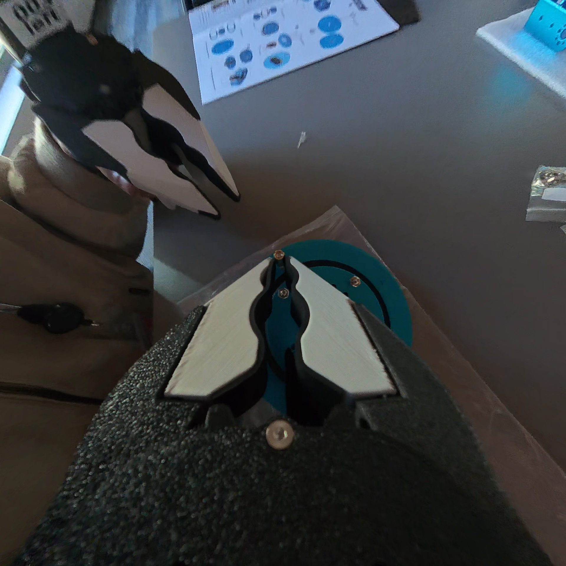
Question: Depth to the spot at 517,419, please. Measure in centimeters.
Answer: approximately 14 centimeters

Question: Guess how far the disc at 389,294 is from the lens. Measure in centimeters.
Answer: approximately 16 centimeters

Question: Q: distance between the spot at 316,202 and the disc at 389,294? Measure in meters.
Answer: approximately 0.13 meters

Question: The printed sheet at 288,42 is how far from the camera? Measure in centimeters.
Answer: approximately 35 centimeters

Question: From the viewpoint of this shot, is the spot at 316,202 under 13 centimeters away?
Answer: no

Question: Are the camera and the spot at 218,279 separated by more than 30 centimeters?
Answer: no

